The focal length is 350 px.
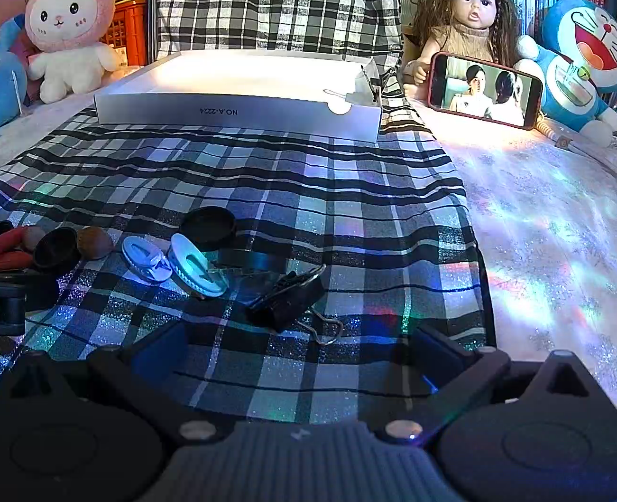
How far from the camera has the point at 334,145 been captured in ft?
0.999

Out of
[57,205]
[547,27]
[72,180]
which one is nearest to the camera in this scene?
[57,205]

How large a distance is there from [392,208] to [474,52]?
1.220 feet

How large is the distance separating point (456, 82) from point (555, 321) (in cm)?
34.7

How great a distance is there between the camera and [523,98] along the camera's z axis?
0.387m

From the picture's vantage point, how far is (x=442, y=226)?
0.675 feet

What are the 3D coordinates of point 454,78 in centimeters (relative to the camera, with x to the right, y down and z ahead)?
(19.0, -22.1, 39.0)

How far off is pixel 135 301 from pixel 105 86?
51.2 centimetres

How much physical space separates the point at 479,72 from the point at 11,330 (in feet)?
1.706

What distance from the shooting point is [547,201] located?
0.860ft

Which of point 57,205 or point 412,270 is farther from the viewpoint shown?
point 57,205

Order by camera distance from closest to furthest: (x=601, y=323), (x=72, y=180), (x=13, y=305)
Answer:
(x=13, y=305) < (x=601, y=323) < (x=72, y=180)

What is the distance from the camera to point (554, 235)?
22.6cm

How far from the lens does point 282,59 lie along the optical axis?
0.463 meters

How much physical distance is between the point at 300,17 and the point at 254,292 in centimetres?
47.7

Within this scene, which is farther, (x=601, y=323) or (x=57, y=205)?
(x=57, y=205)

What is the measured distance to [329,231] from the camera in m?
0.217

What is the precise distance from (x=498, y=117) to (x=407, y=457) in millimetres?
484

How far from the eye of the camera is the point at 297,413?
0.418 feet

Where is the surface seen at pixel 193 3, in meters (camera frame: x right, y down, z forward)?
(-0.184, -0.398, 0.447)

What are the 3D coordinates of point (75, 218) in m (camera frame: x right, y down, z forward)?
(-0.166, -0.022, 0.212)

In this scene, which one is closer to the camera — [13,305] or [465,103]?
[13,305]

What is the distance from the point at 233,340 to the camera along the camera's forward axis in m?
0.155
